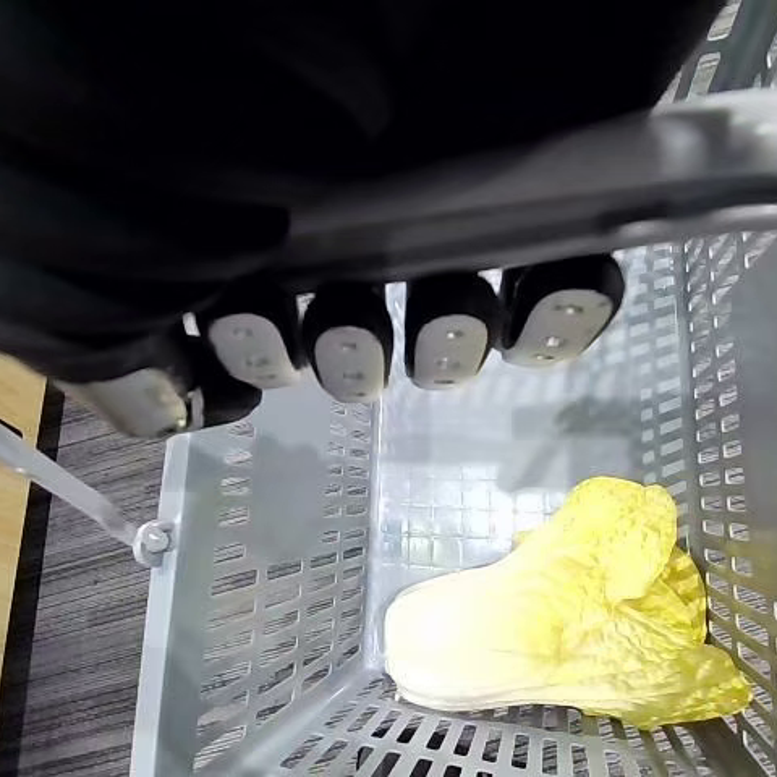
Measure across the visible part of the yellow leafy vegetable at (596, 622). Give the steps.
Actual size ≈ 16.9 cm
Opposite edges: (409, 700), (699, 580)
Apparent size = √((699 − 409)² + (700 − 580)²) = 314 px
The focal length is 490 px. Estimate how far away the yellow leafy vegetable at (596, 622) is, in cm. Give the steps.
Distance = focal length × actual size / apparent size = 490 × 16.9 / 314 = 26.4 cm
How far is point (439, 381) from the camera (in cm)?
9.4
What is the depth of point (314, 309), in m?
0.077
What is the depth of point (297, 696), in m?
0.267
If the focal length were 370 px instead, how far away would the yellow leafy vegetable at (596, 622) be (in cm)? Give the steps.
Distance = focal length × actual size / apparent size = 370 × 16.9 / 314 = 19.9 cm
